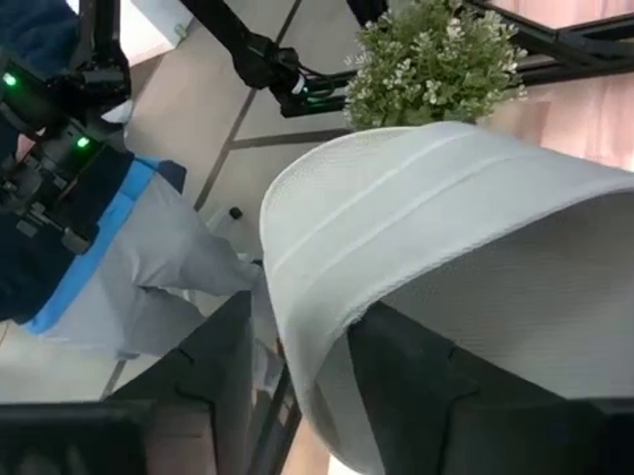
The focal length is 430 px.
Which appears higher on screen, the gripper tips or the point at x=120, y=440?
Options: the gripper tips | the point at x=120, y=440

the gripper tips

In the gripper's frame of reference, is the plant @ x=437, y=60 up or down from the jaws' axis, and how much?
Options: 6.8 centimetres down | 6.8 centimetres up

6.8 centimetres up

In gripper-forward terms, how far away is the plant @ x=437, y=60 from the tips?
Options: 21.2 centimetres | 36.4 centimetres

36.4 centimetres

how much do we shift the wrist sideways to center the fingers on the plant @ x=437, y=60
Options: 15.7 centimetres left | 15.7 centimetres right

15.7 centimetres right

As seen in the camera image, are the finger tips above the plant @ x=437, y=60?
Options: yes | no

no

